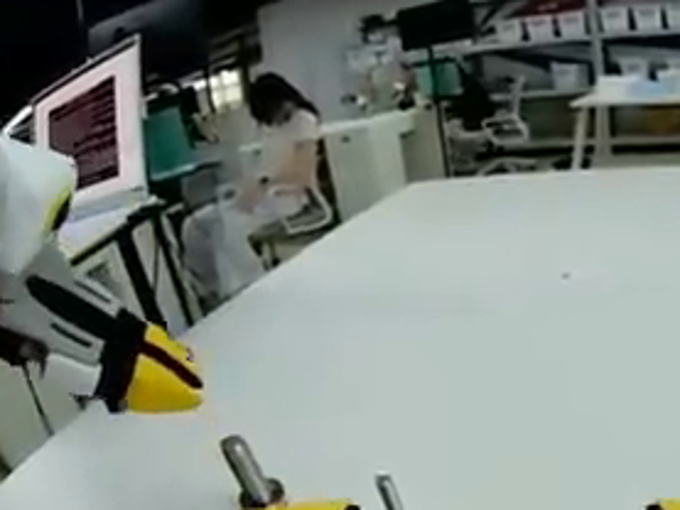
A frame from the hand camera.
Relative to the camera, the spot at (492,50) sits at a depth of 554 cm.
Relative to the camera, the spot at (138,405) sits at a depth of 28 cm.
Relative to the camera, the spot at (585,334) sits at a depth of 45 cm.
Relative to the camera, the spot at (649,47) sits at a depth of 446 cm.
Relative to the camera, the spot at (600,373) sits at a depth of 38 cm.
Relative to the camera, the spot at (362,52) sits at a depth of 591 cm.
